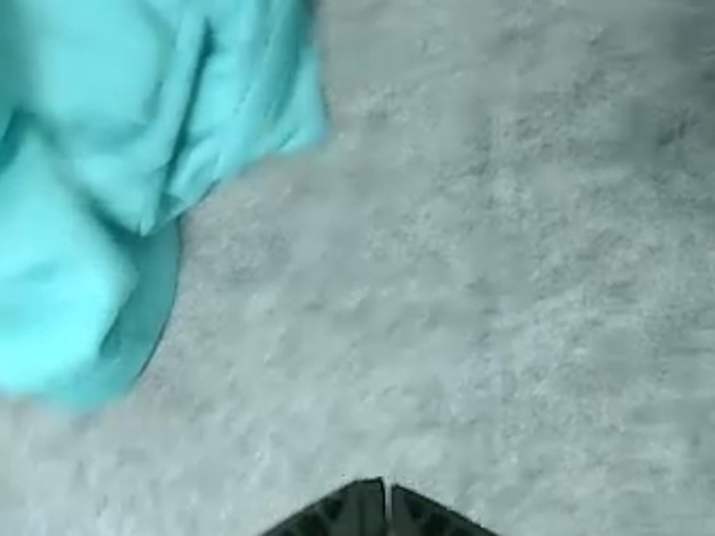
Prompt: How far from the camera would you say the teal shirt at (67, 109) is? Report lengths in cm.
Response: around 22.6 centimetres

Prompt: How far off is the teal shirt at (67, 109) from the point at (447, 411)? Report lengths in cm.
Response: around 11.4 centimetres

Prompt: The point at (518, 526) is how far from the point at (28, 173)? Report lengths in cm.
Response: around 14.5 centimetres

Prompt: Tell me the distance from the viewpoint to the point at (435, 437). Report lengths in cm.
Response: around 24.4 centimetres

